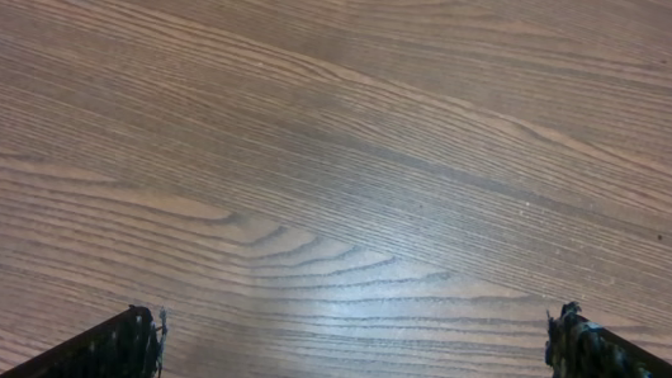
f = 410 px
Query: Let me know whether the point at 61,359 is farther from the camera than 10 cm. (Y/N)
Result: N.
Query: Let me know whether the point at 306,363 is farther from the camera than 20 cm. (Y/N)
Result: Y.
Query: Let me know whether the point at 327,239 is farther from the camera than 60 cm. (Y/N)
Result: N.
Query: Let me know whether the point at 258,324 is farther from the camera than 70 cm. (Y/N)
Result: N.
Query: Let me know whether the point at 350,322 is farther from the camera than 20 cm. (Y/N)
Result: Y.
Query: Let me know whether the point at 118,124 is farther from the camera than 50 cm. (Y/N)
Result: N.
